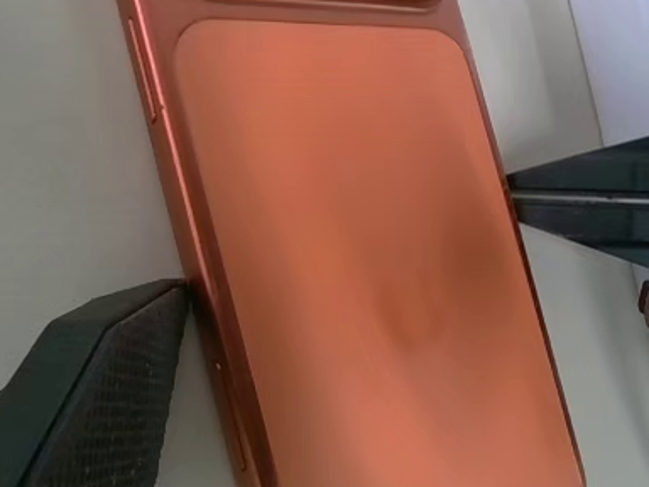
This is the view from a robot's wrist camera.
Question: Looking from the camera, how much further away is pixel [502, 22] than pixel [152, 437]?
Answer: Approx. 85 mm

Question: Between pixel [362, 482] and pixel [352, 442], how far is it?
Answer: Approx. 6 mm

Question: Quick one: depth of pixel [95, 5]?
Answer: Approx. 102 mm

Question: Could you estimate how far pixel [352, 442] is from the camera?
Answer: Approx. 97 mm

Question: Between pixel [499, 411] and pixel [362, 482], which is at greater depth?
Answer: Pixel [499, 411]

